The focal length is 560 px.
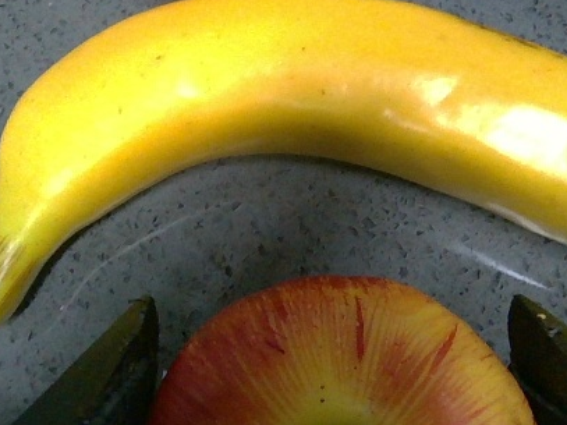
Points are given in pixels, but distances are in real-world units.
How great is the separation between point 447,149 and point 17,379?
0.388 ft

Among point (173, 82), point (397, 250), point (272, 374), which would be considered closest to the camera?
point (272, 374)

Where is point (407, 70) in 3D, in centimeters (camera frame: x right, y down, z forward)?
(2.7, -3.1, 11.9)

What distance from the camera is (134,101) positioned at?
12.6cm

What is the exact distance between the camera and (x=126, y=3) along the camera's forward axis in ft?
0.568

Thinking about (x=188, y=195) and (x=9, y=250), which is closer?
(x=9, y=250)

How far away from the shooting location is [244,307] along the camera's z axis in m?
0.083

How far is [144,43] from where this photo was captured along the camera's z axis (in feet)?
0.417

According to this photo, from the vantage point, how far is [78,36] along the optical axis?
170mm

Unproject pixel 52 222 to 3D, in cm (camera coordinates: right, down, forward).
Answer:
(-5.5, 0.2, 13.0)

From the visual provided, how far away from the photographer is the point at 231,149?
0.444 ft

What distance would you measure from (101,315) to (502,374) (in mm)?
102

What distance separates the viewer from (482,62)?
0.387 ft

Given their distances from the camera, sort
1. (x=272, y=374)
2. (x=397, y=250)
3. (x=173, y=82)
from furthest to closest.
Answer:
(x=397, y=250) → (x=173, y=82) → (x=272, y=374)

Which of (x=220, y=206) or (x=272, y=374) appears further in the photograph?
(x=220, y=206)

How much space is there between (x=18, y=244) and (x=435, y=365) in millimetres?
100

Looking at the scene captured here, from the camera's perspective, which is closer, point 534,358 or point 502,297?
point 534,358

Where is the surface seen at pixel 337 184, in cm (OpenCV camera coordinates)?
(1.5, -0.8, 15.1)

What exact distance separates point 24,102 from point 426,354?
0.109 meters

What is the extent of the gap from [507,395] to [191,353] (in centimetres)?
4.4

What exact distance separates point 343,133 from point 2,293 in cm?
8.8

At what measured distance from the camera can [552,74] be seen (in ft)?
0.384

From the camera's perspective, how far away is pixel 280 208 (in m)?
0.150
